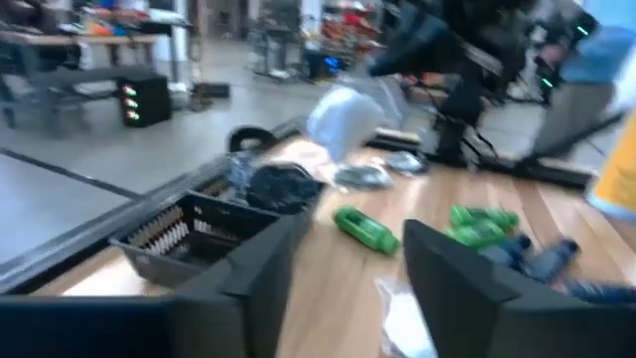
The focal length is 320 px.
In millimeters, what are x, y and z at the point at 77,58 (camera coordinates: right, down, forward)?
(-2581, -1306, 3378)

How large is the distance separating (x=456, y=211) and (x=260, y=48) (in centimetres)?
579.6

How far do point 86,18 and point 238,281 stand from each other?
4.185 m

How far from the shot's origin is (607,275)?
16.48 inches

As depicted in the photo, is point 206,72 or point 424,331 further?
point 206,72

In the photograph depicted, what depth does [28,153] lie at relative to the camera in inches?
110.82

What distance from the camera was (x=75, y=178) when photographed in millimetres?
2503

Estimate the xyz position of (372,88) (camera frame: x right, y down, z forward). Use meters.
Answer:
(0.053, -0.096, 0.330)

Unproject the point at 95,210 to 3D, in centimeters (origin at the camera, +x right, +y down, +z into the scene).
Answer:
(-148.8, 19.3, 211.5)

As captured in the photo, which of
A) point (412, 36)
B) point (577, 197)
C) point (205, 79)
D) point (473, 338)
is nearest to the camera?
point (473, 338)

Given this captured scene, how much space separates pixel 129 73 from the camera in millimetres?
3789

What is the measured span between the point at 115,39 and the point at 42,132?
1.242 meters

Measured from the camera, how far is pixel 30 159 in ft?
8.904

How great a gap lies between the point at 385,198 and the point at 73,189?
2618 mm

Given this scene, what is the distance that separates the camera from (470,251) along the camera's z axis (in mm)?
78

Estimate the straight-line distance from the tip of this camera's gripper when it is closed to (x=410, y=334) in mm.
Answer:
223

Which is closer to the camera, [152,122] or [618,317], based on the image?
[618,317]

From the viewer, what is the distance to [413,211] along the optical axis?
0.528 meters

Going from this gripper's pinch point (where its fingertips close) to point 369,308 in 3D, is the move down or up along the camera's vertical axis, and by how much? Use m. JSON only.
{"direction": "down", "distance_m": 0.114}

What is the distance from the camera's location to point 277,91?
555.3 centimetres

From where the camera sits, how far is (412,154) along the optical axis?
0.765 metres

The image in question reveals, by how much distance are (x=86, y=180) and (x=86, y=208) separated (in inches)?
18.83

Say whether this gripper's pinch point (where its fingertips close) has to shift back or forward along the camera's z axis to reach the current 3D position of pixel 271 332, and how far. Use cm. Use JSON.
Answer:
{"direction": "back", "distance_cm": 3.1}

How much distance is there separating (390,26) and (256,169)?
0.251 m

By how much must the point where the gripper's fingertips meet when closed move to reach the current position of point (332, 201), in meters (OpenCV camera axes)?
(0.010, 0.014, 0.427)

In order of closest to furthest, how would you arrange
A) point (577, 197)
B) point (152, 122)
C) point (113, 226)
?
1. point (113, 226)
2. point (577, 197)
3. point (152, 122)

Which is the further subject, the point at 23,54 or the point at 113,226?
the point at 23,54
